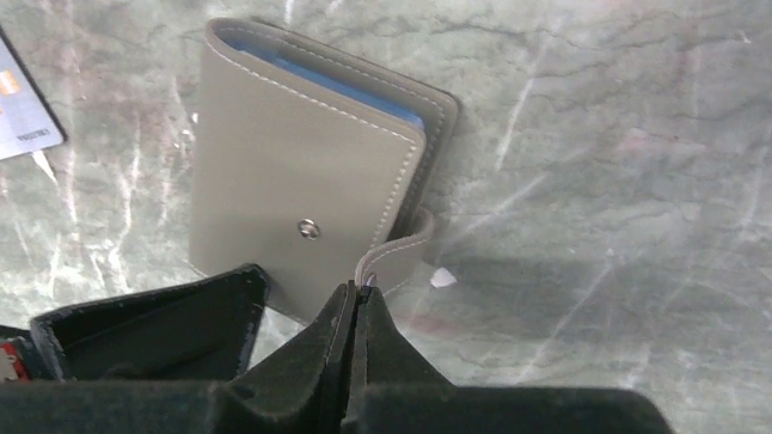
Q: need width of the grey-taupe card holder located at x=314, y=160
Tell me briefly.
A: About 3.1 in across.
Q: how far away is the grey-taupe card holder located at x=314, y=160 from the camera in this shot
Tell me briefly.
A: 6.4 in.
